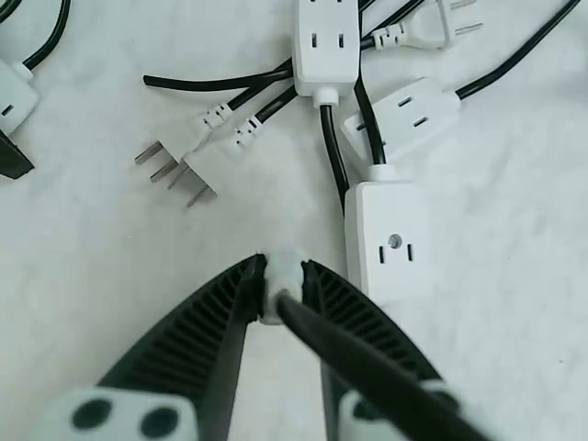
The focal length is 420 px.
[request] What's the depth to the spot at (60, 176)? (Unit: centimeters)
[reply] Around 22 centimeters.
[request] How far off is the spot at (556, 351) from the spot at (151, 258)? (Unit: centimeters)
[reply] Around 19 centimeters.
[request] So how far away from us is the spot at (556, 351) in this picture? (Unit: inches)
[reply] Around 7 inches.
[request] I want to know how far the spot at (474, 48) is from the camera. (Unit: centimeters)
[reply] Around 21 centimeters.
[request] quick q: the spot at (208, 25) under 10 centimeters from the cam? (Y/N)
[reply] N.
